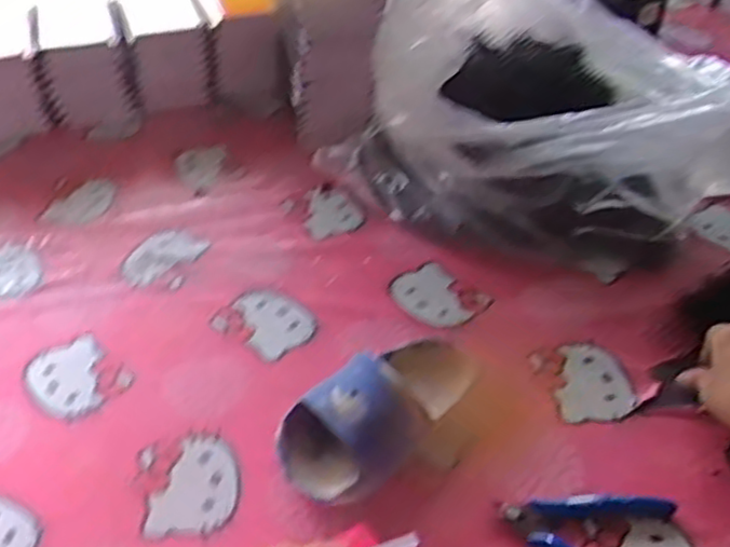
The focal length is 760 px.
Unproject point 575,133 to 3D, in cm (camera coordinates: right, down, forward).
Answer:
(19.1, -12.9, 71.2)

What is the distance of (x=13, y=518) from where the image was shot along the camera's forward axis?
51.1cm

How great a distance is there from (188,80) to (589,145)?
48.6cm

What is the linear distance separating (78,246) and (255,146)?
314mm

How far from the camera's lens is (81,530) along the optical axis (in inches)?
20.04

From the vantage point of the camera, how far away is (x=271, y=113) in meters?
0.94

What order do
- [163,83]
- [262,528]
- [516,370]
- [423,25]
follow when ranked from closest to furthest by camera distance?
1. [262,528]
2. [516,370]
3. [423,25]
4. [163,83]

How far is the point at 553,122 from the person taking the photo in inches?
27.98

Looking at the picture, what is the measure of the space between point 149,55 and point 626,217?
1.849 ft

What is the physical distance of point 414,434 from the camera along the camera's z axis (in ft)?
1.78

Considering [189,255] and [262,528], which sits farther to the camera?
[189,255]

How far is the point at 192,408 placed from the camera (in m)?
0.59

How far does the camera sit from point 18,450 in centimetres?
55.5

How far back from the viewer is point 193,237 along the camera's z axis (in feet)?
2.42

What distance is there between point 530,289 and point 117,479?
1.265 ft

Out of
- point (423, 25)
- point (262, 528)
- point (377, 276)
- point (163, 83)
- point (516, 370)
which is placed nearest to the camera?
point (262, 528)

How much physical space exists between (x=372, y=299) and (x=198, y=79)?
0.41 m

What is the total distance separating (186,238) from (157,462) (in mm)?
255

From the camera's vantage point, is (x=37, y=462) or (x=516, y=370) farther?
(x=516, y=370)

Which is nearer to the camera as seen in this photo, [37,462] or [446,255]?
[37,462]

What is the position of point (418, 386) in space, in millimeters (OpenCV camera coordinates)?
(39, 83, 571)

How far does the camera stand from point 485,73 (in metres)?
0.87

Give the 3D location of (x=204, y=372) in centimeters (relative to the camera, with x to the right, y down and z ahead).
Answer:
(-13.2, 8.2, 62.2)
